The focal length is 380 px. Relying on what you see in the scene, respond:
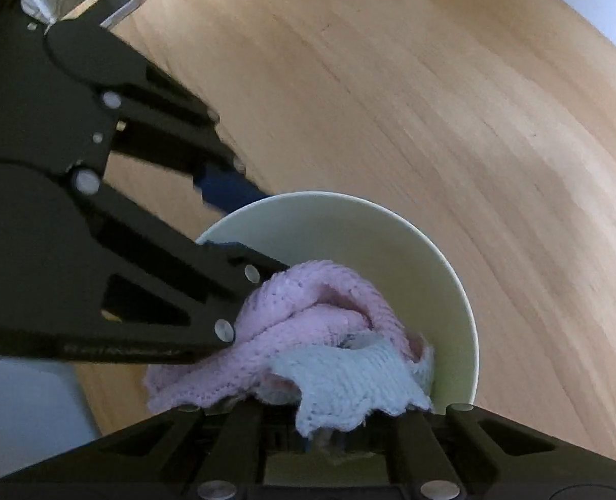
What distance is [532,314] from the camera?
0.163 m

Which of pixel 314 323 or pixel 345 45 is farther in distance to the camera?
pixel 345 45

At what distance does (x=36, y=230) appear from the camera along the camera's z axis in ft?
0.250

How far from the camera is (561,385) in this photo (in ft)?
0.488

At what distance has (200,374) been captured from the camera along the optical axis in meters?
0.122

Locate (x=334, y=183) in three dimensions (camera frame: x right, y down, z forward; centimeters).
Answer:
(1.4, -3.6, 20.2)

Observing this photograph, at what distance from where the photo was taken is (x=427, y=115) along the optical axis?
205mm

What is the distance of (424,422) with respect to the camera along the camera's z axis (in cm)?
7.9

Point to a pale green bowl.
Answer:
[460, 293]

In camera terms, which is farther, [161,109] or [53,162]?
[161,109]

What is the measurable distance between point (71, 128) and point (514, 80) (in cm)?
24.2

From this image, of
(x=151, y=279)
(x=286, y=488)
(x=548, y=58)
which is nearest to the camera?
(x=286, y=488)

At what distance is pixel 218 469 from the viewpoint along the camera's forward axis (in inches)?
2.29

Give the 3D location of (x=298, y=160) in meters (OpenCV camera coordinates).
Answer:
(-0.006, -0.051, 0.210)

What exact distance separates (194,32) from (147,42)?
0.048 m

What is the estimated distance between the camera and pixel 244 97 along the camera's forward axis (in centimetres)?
23.3

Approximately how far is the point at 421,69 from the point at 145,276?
0.206 metres

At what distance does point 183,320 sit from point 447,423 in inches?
3.13
